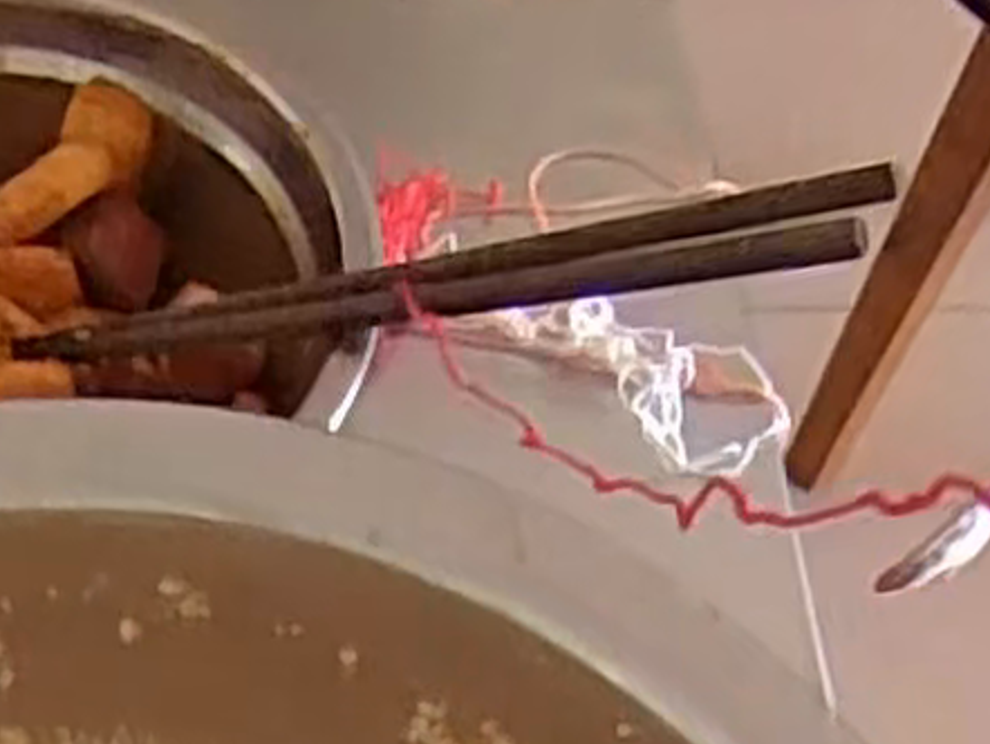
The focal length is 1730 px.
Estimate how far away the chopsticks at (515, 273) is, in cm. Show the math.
Endpoints: (31, 357), (893, 195)
True span: about 19.1 cm
Span in the image = sqrt((893 - 31)^2 + (357 - 195)^2) = 877 px
Distance = focal length * true span / span in the image = 1730 * 19.1 / 877 = 37.7 cm
